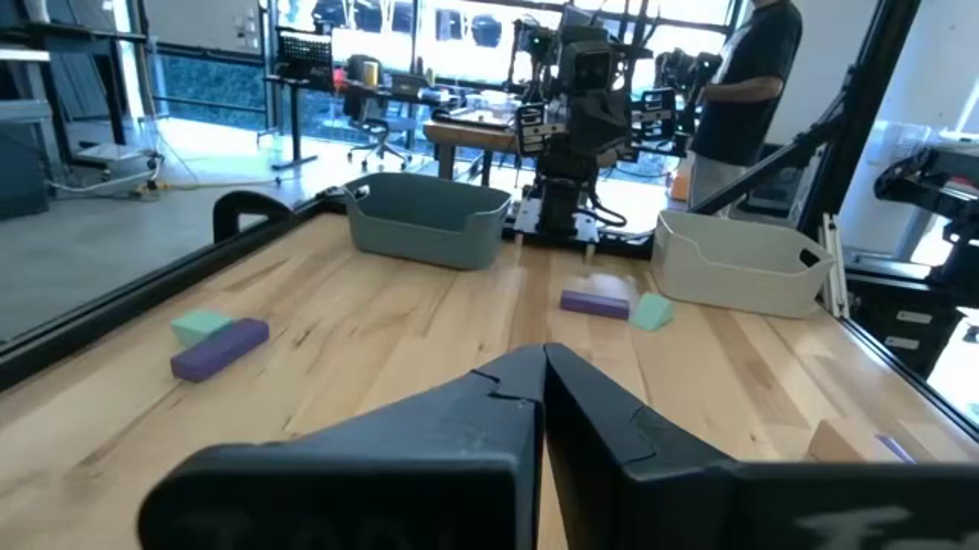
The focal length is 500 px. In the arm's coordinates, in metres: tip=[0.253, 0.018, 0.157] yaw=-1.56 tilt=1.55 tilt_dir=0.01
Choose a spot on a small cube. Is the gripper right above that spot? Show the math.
Small cube: pixel (199, 364)
Spot straight below the gripper: below the image
Error right in the image ≈ -0.207 m
Error up in the image ≈ 0.214 m
Image right, in the arm's axes = (cos(yaw), sin(yaw)) = (cos(-1.56), sin(-1.56)) = (0.011, -1.000)
Image up, in the arm's axes = (-sin(yaw), cos(yaw)) = (1.000, 0.011)
Move = error right × image right + error up × image up = -0.207 × (0.011, -1.000) + 0.214 × (1.000, 0.011) = (0.212, 0.209) m
Goal = tip + move = (0.253, 0.018) + (0.212, 0.209) = (0.465, 0.227) m
Distance to move = √(0.212² + 0.209²) = 0.298 m
Lined up (within 0.02 m)? 0.298 ≥ 0.02, so no
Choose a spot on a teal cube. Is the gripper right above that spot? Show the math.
Teal cube: pixel (202, 321)
Spot straight below the gripper: below the image
Error right in the image ≈ -0.232 m
Error up in the image ≈ 0.268 m
Image right, in the arm's axes = (cos(yaw), sin(yaw)) = (cos(-1.56), sin(-1.56)) = (0.011, -1.000)
Image up, in the arm's axes = (-sin(yaw), cos(yaw)) = (1.000, 0.011)
Move = error right × image right + error up × image up = -0.232 × (0.011, -1.000) + 0.268 × (1.000, 0.011) = (0.265, 0.235) m
Goal = tip + move = (0.253, 0.018) + (0.265, 0.235) = (0.518, 0.253) m
Distance to move = √(0.265² + 0.235²) = 0.354 m
Lined up (within 0.02 m)? 0.354 ≥ 0.02, so no
